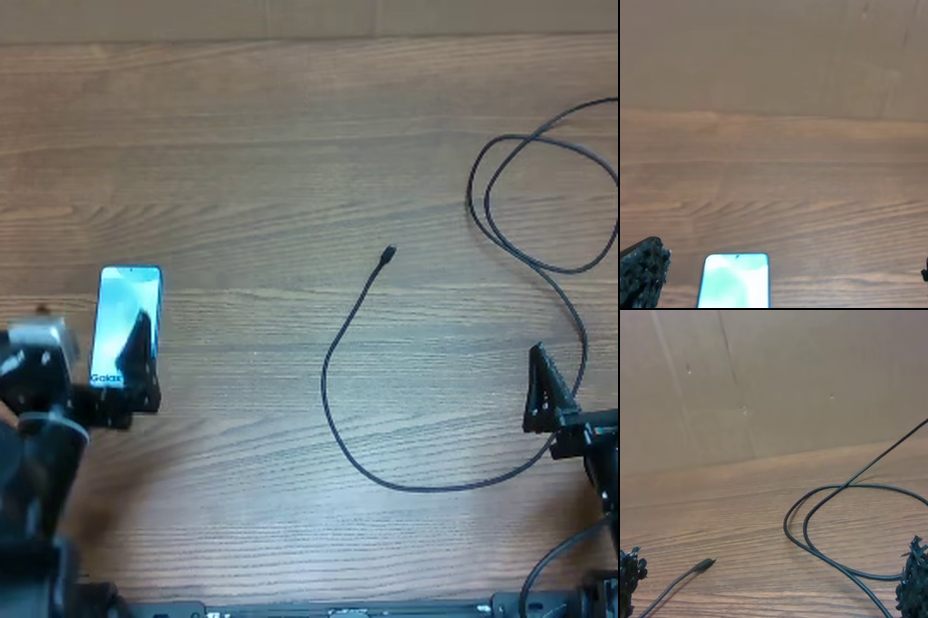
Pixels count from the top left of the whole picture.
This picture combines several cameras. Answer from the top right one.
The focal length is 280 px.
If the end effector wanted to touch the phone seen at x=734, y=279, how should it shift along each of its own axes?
I'd say 0.074 meters to the left, 0.190 meters down and 0.146 meters forward.
